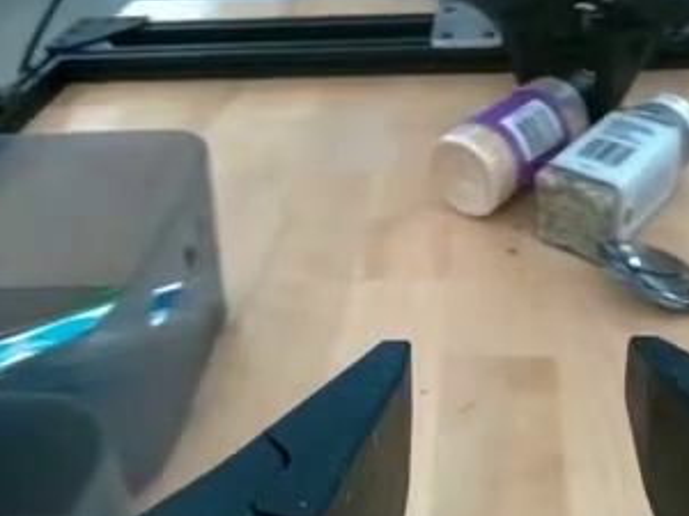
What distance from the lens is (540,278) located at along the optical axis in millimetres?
346

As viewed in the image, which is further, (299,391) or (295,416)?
(299,391)

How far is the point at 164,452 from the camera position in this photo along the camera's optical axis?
29.2 cm

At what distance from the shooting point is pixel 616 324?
0.317m

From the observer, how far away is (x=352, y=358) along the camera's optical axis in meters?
0.324

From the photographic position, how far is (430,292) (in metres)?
0.350

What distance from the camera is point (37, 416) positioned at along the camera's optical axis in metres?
0.217

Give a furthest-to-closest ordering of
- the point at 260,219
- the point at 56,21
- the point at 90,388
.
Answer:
the point at 56,21, the point at 260,219, the point at 90,388

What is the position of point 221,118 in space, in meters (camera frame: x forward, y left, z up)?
(0.517, 0.081, 0.095)

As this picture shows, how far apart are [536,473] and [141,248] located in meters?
0.207

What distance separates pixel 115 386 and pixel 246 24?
0.419 m

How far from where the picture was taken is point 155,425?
28.3 centimetres

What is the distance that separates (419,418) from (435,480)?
0.097ft

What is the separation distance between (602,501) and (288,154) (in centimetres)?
28.9

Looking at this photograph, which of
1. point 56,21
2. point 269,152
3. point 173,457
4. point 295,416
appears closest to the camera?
point 295,416

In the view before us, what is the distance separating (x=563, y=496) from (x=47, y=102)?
1.530 ft

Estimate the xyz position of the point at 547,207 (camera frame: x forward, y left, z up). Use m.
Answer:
(0.353, -0.099, 0.025)

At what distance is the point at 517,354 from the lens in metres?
0.312

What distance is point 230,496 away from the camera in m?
0.065

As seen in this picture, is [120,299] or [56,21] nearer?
[120,299]

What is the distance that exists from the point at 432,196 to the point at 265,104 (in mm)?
170

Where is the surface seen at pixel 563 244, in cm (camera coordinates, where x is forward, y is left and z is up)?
(35.6, -10.8, 0.7)

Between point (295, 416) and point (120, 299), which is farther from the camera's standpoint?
point (120, 299)
